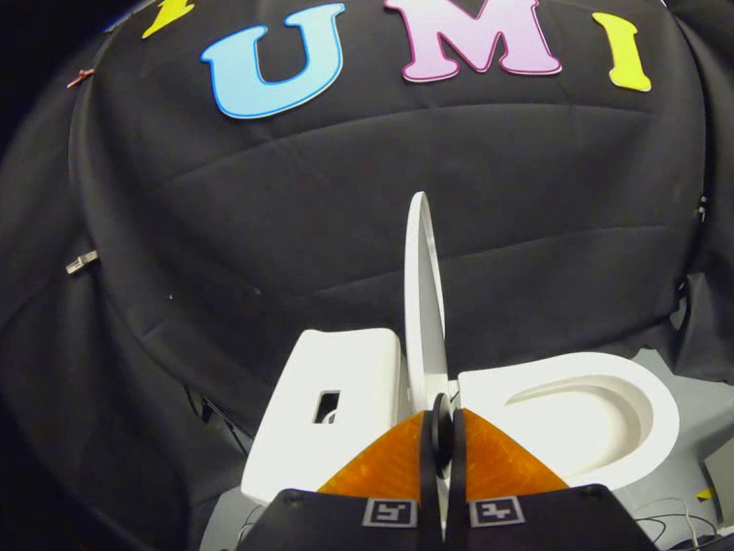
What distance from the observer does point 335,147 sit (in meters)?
0.589

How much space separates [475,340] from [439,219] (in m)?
0.437

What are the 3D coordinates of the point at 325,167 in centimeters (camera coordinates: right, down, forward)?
(-9.7, -25.3, 61.1)

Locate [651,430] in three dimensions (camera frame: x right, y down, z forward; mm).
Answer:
(477, 328, 306)

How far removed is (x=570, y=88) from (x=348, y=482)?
0.830 m

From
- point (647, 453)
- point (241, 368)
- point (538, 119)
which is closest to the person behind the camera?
point (647, 453)

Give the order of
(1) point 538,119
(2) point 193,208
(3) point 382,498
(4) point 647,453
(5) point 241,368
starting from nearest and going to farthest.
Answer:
(3) point 382,498 → (4) point 647,453 → (1) point 538,119 → (2) point 193,208 → (5) point 241,368

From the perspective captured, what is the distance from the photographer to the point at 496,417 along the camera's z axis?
1.597ft

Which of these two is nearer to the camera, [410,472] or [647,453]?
[410,472]

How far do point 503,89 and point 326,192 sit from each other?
45.8 centimetres

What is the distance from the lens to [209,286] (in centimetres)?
76.6

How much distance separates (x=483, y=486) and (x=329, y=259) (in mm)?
673

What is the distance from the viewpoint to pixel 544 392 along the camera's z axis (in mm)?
544

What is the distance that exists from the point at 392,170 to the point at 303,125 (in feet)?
0.722

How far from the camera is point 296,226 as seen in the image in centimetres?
68.0

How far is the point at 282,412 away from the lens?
43.1cm

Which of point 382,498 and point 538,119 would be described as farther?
point 538,119

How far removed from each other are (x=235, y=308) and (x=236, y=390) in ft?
1.405

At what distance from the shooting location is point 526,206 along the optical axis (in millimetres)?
644

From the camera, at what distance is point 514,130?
0.551 m

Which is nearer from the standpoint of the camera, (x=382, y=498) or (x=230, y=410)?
(x=382, y=498)

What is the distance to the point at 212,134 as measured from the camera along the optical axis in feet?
1.828

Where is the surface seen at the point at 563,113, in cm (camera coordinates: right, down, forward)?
(41.5, -43.9, 51.2)
